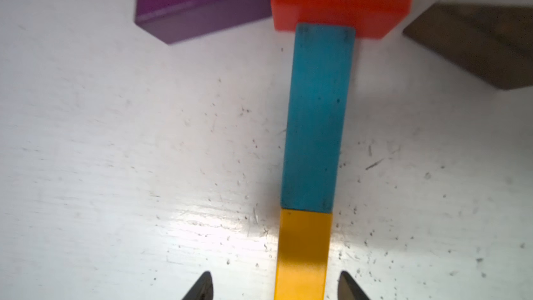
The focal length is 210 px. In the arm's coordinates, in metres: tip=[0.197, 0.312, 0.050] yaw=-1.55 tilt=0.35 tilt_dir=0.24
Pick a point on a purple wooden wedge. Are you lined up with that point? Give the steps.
Purple wooden wedge: at (200, 5)
Where the gripper would land: (281, 249)
Offset right in the picture ≈ -0.037 m
Offset up in the picture ≈ 0.116 m
Picture right, in the arm's axes = (cos(yaw), sin(yaw)) = (cos(-1.55), sin(-1.55)) = (0.021, -1.000)
Picture up, in the arm's axes = (-sin(yaw), cos(yaw)) = (1.000, 0.021)
Move = offset right × picture right + offset up × picture up = -0.037 × (0.021, -1.000) + 0.116 × (1.000, 0.021) = (0.115, 0.039) m
New position = tip + move = (0.197, 0.312) + (0.115, 0.039) = (0.312, 0.351) m
Length of the move = √(0.115² + 0.039²) = 0.121 m
Lined up (within 0.02 m)? 0.121 ≥ 0.02, so no
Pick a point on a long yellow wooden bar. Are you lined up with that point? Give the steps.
Long yellow wooden bar: at (303, 270)
Where the gripper would land: (281, 249)
Offset right in the picture ≈ 0.013 m
Offset up in the picture ≈ -0.011 m
Picture right, in the arm's axes = (cos(yaw), sin(yaw)) = (cos(-1.55), sin(-1.55)) = (0.021, -1.000)
Picture up, in the arm's axes = (-sin(yaw), cos(yaw)) = (1.000, 0.021)
Move = offset right × picture right + offset up × picture up = 0.013 × (0.021, -1.000) + (-0.011) × (1.000, 0.021) = (-0.011, -0.013) m
New position = tip + move = (0.197, 0.312) + (-0.011, -0.013) = (0.186, 0.299) m
Length of the move = √((-0.011)² + (-0.013)²) = 0.017 m
Lined up (within 0.02 m)? 0.017 < 0.02, so yes
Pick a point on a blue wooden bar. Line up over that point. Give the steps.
Blue wooden bar: at (317, 117)
Where the gripper would land: (281, 249)
Offset right in the picture ≈ 0.019 m
Offset up in the picture ≈ 0.070 m
Picture right, in the arm's axes = (cos(yaw), sin(yaw)) = (cos(-1.55), sin(-1.55)) = (0.021, -1.000)
Picture up, in the arm's axes = (-sin(yaw), cos(yaw)) = (1.000, 0.021)
Move = offset right × picture right + offset up × picture up = 0.019 × (0.021, -1.000) + 0.070 × (1.000, 0.021) = (0.070, -0.018) m
New position = tip + move = (0.197, 0.312) + (0.070, -0.018) = (0.267, 0.294) m
Length of the move = √(0.070² + (-0.018)²) = 0.072 m
Lined up before the move (within 0.02 m)? 0.072 ≥ 0.02, so no
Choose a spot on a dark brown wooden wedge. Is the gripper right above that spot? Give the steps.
Dark brown wooden wedge: at (501, 44)
Where the gripper would land: (281, 249)
Offset right in the picture ≈ 0.097 m
Offset up in the picture ≈ 0.098 m
Picture right, in the arm's axes = (cos(yaw), sin(yaw)) = (cos(-1.55), sin(-1.55)) = (0.021, -1.000)
Picture up, in the arm's axes = (-sin(yaw), cos(yaw)) = (1.000, 0.021)
Move = offset right × picture right + offset up × picture up = 0.097 × (0.021, -1.000) + 0.098 × (1.000, 0.021) = (0.100, -0.095) m
New position = tip + move = (0.197, 0.312) + (0.100, -0.095) = (0.297, 0.217) m
Length of the move = √(0.100² + (-0.095)²) = 0.138 m
Lined up (within 0.02 m)? 0.138 ≥ 0.02, so no
